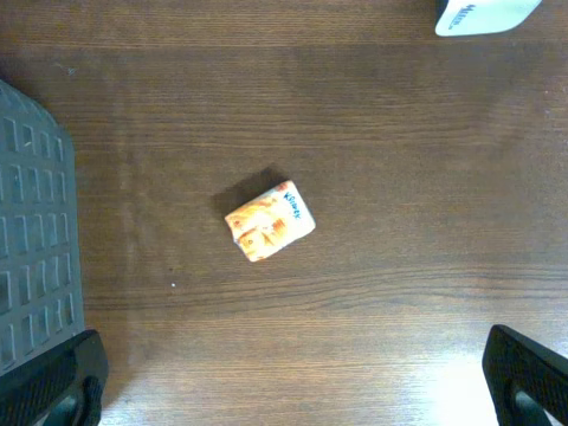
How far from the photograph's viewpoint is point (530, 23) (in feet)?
1.295

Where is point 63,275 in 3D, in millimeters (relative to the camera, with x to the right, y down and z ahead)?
(-204, 58, 361)

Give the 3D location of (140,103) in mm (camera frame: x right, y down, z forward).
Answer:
(-146, -112, 396)

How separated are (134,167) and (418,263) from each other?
31.1 cm

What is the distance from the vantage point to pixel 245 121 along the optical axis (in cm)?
39.7

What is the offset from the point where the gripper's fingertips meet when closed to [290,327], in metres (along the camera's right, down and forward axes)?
(0.005, 0.086, 0.307)

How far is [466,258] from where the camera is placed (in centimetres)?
40.1

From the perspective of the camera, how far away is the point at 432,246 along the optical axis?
15.78 inches

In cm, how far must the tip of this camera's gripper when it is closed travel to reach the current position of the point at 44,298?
30.5

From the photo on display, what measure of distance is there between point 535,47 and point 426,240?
236 millimetres

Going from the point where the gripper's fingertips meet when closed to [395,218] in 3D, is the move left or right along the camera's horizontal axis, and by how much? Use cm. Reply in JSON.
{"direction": "right", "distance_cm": 11.5}

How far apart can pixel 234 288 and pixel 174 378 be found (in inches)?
4.48

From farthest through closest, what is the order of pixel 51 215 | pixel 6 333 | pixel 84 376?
pixel 51 215, pixel 6 333, pixel 84 376

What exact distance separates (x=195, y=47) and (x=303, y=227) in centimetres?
21.4

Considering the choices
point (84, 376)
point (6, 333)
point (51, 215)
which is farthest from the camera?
point (51, 215)

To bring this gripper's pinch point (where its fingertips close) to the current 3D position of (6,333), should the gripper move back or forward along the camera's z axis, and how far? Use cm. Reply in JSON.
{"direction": "forward", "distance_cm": 16.9}

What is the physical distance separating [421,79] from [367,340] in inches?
11.02

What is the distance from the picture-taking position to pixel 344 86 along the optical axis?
15.61 inches

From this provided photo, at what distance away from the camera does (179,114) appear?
0.397m

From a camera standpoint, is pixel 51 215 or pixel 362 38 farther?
pixel 362 38

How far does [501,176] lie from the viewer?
399 millimetres

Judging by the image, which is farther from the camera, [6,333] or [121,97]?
[121,97]

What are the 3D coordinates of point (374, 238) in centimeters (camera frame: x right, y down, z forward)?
(9.5, 2.7, 40.0)

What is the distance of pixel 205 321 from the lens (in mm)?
402

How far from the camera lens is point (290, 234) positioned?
1.240 ft

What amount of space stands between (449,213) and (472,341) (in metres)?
0.141
